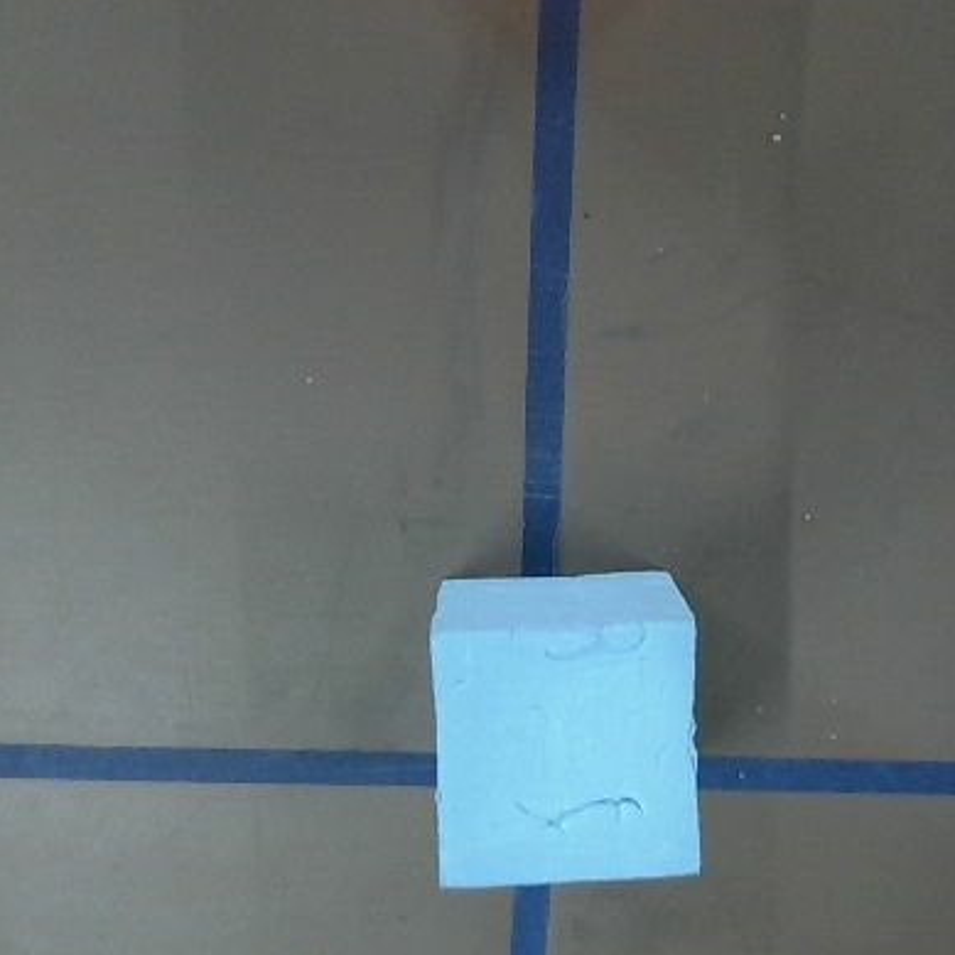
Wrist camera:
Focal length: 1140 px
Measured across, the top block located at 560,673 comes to six centimetres.
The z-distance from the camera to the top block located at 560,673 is twenty-five centimetres.
